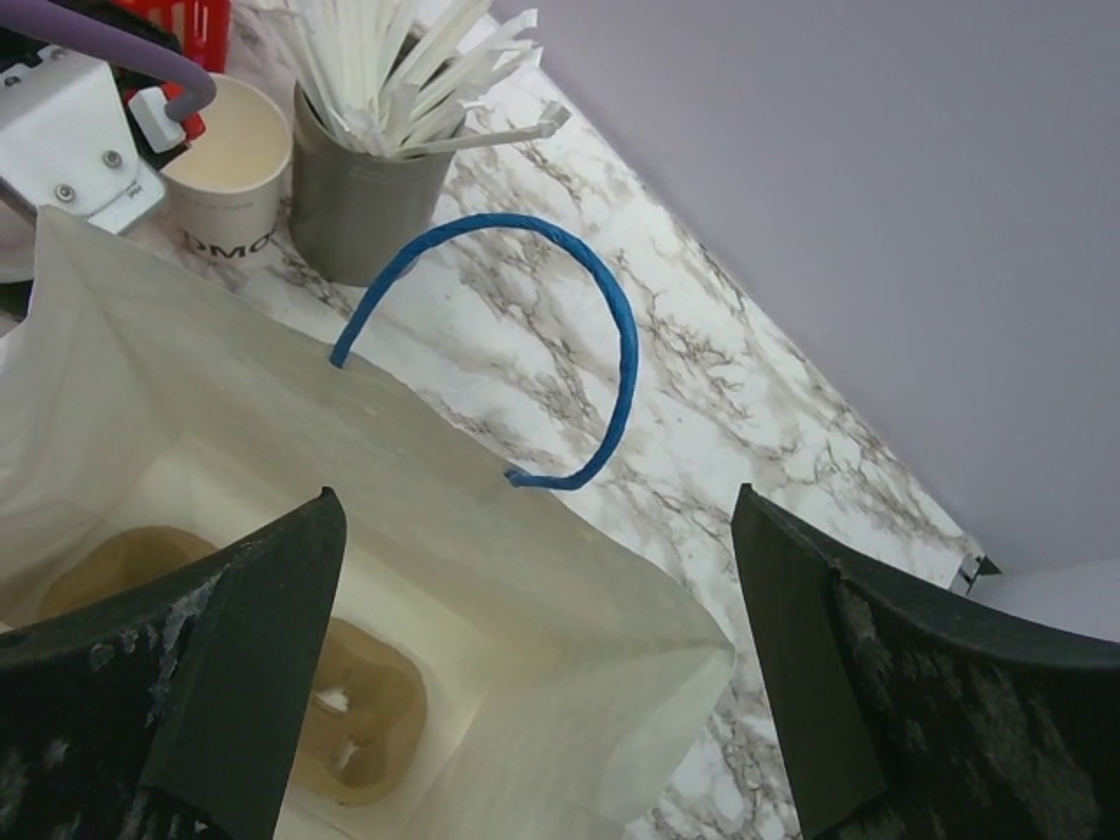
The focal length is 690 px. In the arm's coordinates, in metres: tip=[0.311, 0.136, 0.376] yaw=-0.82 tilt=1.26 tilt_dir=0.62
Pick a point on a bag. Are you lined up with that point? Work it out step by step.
Bag: pixel (172, 438)
Going straight down, the gripper lands at: (364, 630)
Gap right in the picture ≈ -0.134 m
Gap up in the picture ≈ 0.122 m
Picture right, in the arm's axes = (cos(yaw), sin(yaw)) = (cos(-0.82), sin(-0.82)) = (0.682, -0.731)
Picture up, in the arm's axes = (-sin(yaw), cos(yaw)) = (0.731, 0.682)
Move = gap right · picture right + gap up · picture up = -0.134 · (0.682, -0.731) + 0.122 · (0.731, 0.682) = (-0.002, 0.181) m
Goal = tip + move = (0.311, 0.136) + (-0.002, 0.181) = (0.309, 0.317) m
Distance to move = √((-0.002)² + 0.181²) = 0.181 m
Lined up (within 0.02 m)? 0.181 ≥ 0.02, so no
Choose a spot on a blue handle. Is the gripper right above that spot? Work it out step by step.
Blue handle: pixel (336, 357)
Going straight down, the gripper lands at: (364, 630)
Gap right in the picture ≈ -0.042 m
Gap up in the picture ≈ 0.072 m
Picture right, in the arm's axes = (cos(yaw), sin(yaw)) = (cos(-0.82), sin(-0.82)) = (0.682, -0.731)
Picture up, in the arm's axes = (-sin(yaw), cos(yaw)) = (0.731, 0.682)
Move = gap right · picture right + gap up · picture up = -0.042 · (0.682, -0.731) + 0.072 · (0.731, 0.682) = (0.024, 0.080) m
Goal = tip + move = (0.311, 0.136) + (0.024, 0.080) = (0.335, 0.216) m
Distance to move = √(0.024² + 0.080²) = 0.084 m
Lined up (within 0.02 m)? 0.084 ≥ 0.02, so no
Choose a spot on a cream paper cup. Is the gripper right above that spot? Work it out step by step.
Cream paper cup: pixel (223, 182)
Going straight down, the gripper lands at: (364, 630)
Gap right in the picture ≈ -0.116 m
Gap up in the picture ≈ 0.254 m
Picture right, in the arm's axes = (cos(yaw), sin(yaw)) = (cos(-0.82), sin(-0.82)) = (0.682, -0.731)
Picture up, in the arm's axes = (-sin(yaw), cos(yaw)) = (0.731, 0.682)
Move = gap right · picture right + gap up · picture up = -0.116 · (0.682, -0.731) + 0.254 · (0.731, 0.682) = (0.107, 0.258) m
Goal = tip + move = (0.311, 0.136) + (0.107, 0.258) = (0.418, 0.394) m
Distance to move = √(0.107² + 0.258²) = 0.279 m
Lined up (within 0.02 m)? 0.279 ≥ 0.02, so no
